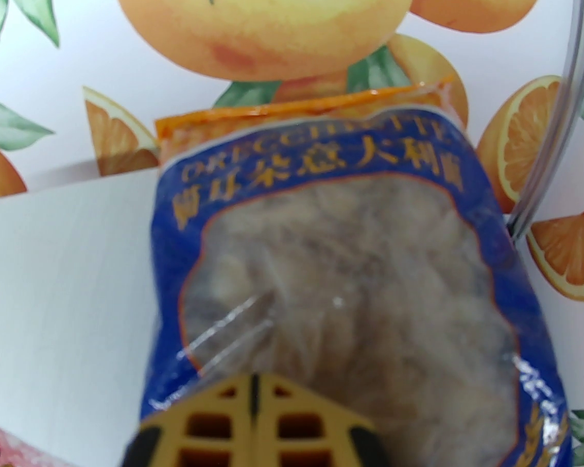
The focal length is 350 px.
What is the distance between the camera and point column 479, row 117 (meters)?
0.38 m
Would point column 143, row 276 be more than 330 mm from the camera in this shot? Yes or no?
no
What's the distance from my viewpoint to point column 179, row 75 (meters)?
0.34 m
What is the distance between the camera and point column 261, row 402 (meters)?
0.07 m
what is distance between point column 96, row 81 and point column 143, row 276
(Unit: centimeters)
30 cm
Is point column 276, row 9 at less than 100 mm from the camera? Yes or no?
no
